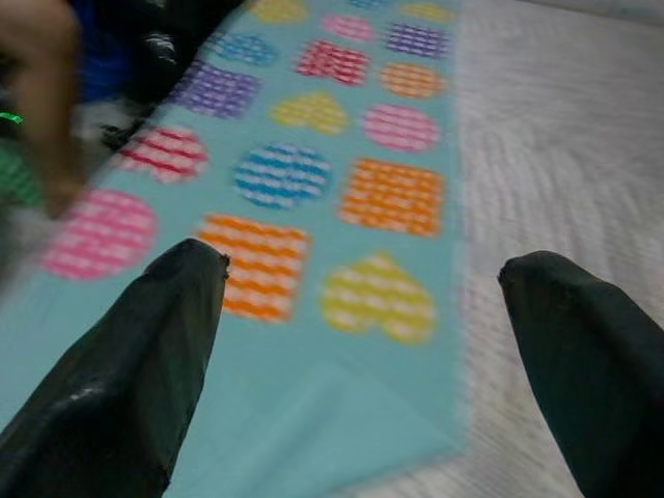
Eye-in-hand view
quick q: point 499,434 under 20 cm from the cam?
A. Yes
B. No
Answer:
B
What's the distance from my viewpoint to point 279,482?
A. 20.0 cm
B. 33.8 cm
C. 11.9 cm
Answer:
B
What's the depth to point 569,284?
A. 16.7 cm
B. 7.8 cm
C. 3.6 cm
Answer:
B
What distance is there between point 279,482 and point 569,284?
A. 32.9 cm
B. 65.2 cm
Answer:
A
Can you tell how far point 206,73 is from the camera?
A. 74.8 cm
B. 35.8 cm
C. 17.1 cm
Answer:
A
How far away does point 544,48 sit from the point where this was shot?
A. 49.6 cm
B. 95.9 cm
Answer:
B
